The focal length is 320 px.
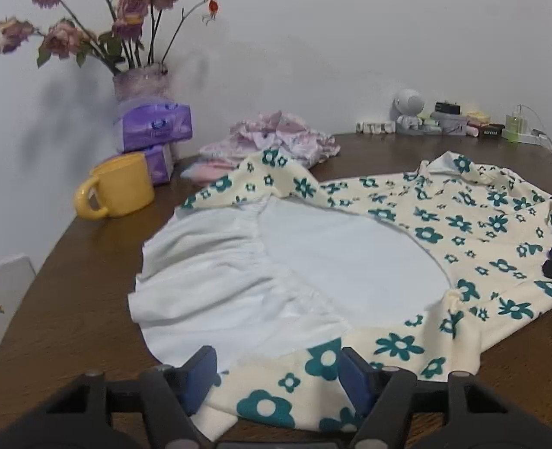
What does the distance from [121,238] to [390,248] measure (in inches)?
13.00

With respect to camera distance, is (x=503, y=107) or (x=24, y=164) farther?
(x=503, y=107)

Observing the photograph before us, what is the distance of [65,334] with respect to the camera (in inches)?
9.18

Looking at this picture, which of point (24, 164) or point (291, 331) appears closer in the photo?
point (291, 331)

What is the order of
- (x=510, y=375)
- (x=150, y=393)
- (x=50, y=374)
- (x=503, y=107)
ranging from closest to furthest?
(x=150, y=393) → (x=510, y=375) → (x=50, y=374) → (x=503, y=107)

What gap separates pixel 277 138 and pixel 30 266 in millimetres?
846

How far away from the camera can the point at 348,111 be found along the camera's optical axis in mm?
851

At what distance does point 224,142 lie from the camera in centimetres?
58.8

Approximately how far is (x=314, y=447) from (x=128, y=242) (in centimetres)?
38.0

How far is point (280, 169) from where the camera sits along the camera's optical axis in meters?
0.405

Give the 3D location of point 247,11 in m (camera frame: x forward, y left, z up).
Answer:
(0.681, 0.069, 0.543)

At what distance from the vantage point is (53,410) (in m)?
0.062

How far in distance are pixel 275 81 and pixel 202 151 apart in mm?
345

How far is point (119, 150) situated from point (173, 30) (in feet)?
1.161

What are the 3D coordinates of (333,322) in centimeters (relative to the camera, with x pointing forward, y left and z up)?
(20.2, -3.8, -6.4)

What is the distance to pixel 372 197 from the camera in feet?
1.315

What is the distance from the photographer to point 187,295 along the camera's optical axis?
24.3 cm

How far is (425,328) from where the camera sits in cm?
17.9

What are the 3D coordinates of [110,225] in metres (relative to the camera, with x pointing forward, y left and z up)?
(0.440, 0.248, 0.007)

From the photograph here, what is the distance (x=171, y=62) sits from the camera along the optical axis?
2.283 feet

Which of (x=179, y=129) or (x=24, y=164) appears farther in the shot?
(x=24, y=164)

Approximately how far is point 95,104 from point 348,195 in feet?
2.185

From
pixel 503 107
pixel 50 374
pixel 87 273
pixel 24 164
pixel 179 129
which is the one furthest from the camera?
pixel 503 107
